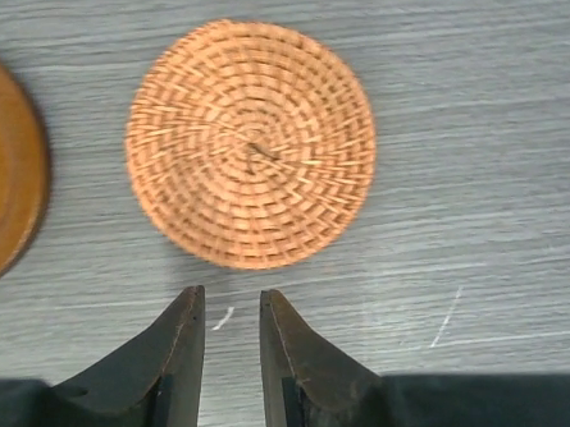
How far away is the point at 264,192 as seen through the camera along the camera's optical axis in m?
0.200

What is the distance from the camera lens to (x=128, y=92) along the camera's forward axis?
200mm

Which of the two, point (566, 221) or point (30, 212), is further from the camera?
point (566, 221)

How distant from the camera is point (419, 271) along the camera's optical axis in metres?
0.212

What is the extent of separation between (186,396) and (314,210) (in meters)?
0.114

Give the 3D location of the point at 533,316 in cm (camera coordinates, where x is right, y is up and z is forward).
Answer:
(10.3, -4.3, 21.6)

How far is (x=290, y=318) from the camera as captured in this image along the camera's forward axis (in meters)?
0.114

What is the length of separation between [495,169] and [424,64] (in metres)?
0.051

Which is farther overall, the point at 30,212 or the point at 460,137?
the point at 460,137

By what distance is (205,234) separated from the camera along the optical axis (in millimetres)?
199

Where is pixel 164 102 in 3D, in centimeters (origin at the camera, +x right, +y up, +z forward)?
(-4.7, 4.3, 19.5)

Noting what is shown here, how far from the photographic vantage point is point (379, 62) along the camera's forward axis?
20.8 centimetres

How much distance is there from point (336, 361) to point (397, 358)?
0.133 m

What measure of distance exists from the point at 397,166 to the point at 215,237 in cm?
7.9

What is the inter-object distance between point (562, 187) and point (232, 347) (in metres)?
0.150

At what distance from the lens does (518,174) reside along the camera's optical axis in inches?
8.43

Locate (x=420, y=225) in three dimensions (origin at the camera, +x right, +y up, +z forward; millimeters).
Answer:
(55, -5, 211)

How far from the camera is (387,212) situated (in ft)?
0.689

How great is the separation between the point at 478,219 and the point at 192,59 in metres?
0.132

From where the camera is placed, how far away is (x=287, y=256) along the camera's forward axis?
0.201 meters
